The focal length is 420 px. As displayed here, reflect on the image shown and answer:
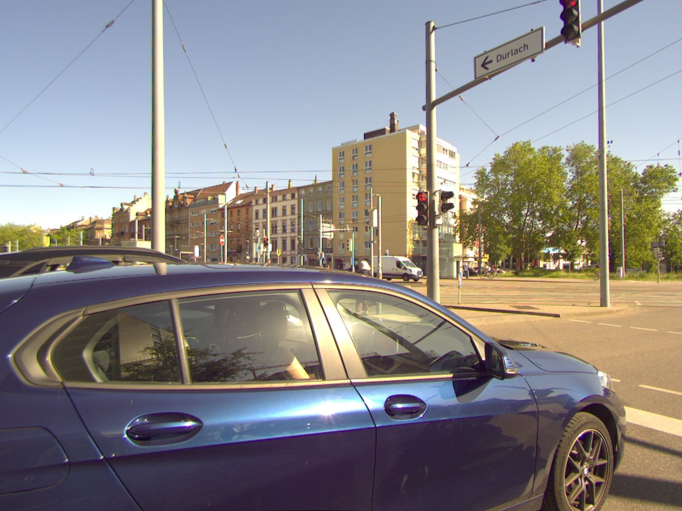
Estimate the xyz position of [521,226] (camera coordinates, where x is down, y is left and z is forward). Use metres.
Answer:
(-4.20, -27.11, 64.89)

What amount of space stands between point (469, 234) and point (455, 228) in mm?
4288

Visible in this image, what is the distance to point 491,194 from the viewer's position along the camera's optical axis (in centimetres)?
6793

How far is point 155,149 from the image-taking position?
27.4 ft

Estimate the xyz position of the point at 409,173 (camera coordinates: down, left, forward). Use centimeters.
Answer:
(-1290, -1128, 7003)

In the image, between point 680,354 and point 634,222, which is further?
point 634,222

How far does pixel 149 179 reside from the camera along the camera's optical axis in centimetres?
827

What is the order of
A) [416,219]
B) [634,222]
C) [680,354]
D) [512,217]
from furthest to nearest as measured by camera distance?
[634,222] → [512,217] → [416,219] → [680,354]

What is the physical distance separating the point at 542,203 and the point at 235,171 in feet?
175

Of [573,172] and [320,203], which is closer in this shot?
[573,172]

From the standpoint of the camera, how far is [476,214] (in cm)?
6331

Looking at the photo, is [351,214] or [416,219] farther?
[351,214]

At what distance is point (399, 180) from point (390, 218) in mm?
6061

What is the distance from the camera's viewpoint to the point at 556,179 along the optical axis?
59563 mm

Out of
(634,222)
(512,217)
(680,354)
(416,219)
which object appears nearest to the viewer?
(680,354)

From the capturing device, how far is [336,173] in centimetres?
7767

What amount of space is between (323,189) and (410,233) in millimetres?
19601

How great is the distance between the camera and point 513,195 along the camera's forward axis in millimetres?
63439

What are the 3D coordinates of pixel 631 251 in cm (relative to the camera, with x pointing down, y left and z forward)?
(-67, -4665, 7051)

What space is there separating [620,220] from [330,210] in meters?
44.8

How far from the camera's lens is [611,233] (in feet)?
214

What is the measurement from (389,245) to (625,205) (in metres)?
33.9

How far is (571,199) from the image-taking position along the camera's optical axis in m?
75.3
